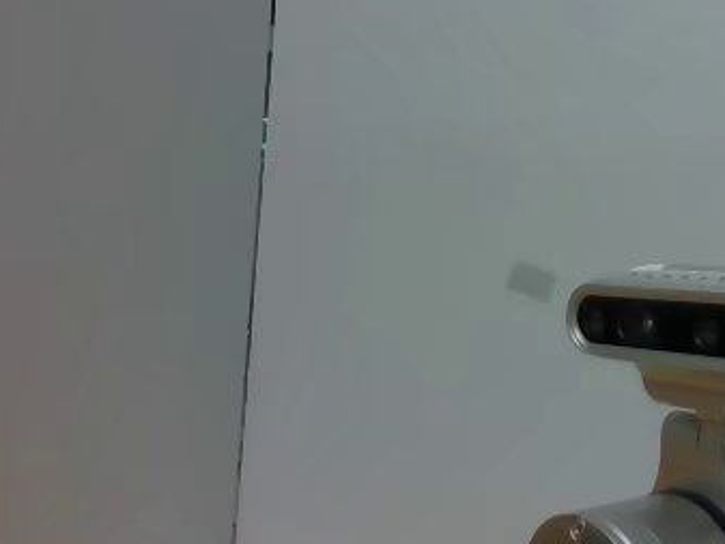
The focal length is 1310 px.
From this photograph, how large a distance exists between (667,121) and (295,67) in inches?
10.40

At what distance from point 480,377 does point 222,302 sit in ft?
0.601

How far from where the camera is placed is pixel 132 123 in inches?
30.17

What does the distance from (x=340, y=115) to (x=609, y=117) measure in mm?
188

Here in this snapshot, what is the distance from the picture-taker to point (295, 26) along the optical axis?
3.054ft

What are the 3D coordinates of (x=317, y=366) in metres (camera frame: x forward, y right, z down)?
(0.924, -0.032, 0.067)

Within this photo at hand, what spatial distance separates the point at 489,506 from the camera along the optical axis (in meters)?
0.880

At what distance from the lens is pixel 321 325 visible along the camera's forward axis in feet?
3.027

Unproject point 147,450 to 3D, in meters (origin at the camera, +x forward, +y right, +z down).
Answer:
(0.812, -0.132, 0.110)

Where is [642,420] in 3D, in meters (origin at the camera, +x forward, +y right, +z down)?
(0.846, 0.181, 0.096)

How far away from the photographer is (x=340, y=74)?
91.9 centimetres

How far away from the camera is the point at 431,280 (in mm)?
896

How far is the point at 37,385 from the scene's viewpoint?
0.697 m

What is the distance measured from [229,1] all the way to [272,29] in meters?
0.069

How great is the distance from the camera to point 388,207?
0.907 meters

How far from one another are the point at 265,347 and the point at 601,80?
0.300m

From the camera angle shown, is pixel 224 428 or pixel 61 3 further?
pixel 224 428

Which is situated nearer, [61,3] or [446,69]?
[61,3]

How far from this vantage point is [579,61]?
863 mm

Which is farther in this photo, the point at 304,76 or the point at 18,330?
the point at 304,76

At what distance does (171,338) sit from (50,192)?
0.543ft
